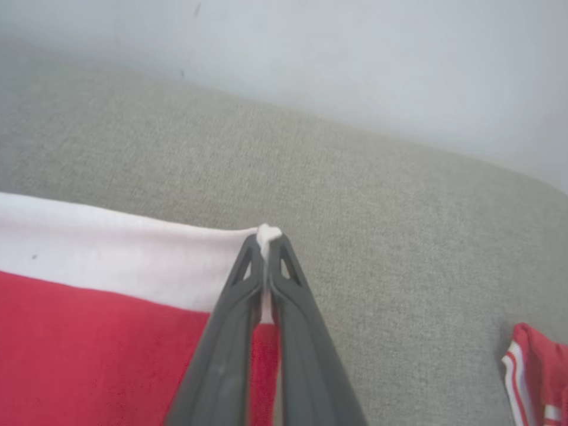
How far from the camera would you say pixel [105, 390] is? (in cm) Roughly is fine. 13
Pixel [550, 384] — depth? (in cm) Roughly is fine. 15
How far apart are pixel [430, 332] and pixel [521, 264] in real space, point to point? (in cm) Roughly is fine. 12
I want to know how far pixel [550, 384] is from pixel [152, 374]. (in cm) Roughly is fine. 22
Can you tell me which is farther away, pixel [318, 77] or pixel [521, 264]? pixel [318, 77]
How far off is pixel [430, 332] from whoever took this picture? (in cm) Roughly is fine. 18
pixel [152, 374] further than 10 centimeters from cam yes
